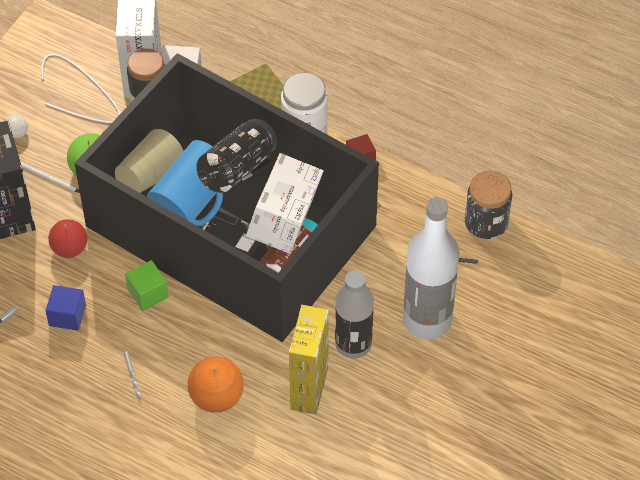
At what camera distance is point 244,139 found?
2895 millimetres

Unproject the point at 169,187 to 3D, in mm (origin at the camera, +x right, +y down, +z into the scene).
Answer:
(-229, -80, 2906)

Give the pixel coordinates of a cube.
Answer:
(146, 285)

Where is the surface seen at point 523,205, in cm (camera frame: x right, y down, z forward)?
(41.1, -7.0, 386.8)

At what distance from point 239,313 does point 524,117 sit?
49.34 inches

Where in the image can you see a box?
(284, 203)

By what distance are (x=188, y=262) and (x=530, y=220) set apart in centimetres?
55.5

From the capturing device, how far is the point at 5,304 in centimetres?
295.5

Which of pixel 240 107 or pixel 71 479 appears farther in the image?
pixel 240 107

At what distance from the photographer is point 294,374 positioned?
2.760 metres

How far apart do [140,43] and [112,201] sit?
301 mm

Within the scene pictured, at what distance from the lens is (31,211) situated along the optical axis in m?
2.989

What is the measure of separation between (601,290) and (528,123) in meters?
1.066

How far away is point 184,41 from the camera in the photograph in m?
4.109

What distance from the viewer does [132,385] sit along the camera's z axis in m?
2.875

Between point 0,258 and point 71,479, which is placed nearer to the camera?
point 71,479

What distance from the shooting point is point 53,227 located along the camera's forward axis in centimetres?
297.7

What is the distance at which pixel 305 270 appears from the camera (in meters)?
2.843

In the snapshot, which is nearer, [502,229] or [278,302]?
[278,302]
